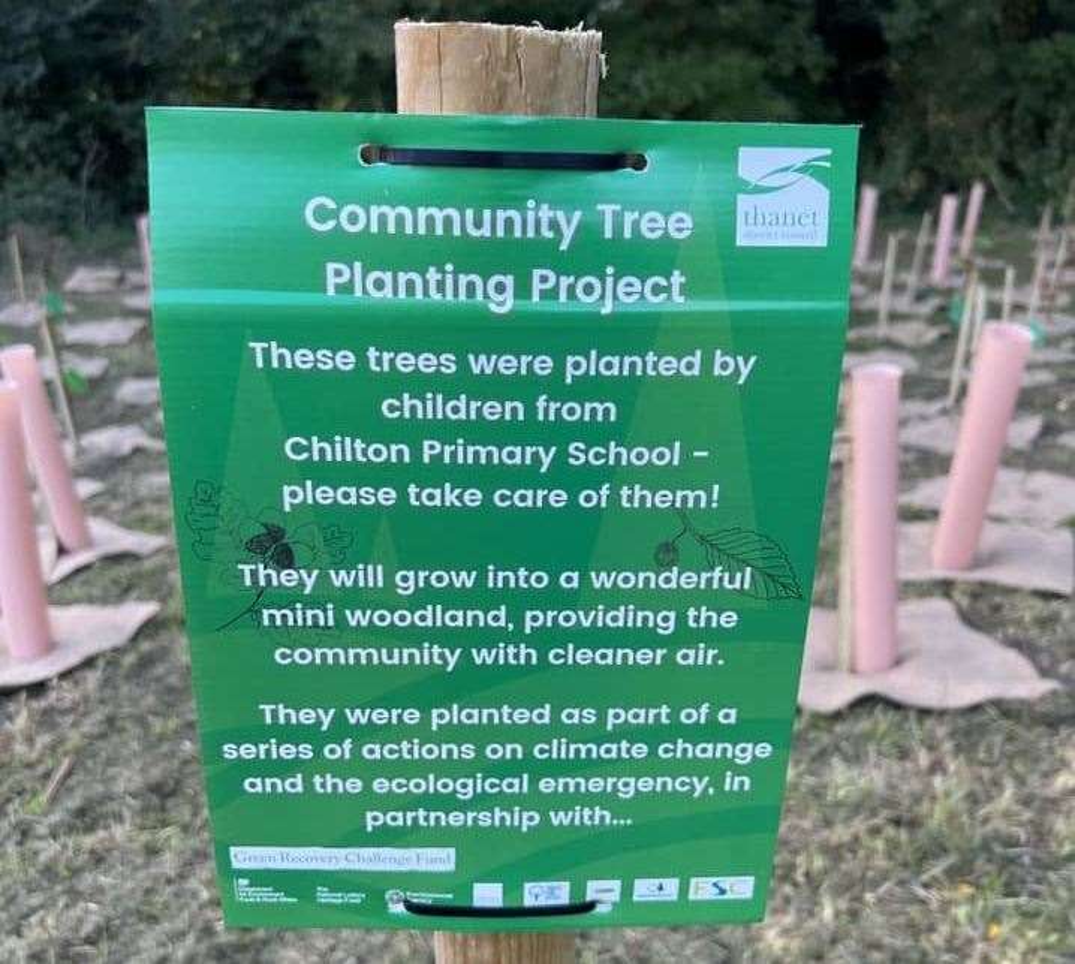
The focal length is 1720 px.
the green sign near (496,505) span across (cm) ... 29.8
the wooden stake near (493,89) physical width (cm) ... 8.6
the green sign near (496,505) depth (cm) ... 80.0
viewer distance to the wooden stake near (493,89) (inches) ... 30.9
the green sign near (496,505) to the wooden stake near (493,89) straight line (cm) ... 19.1
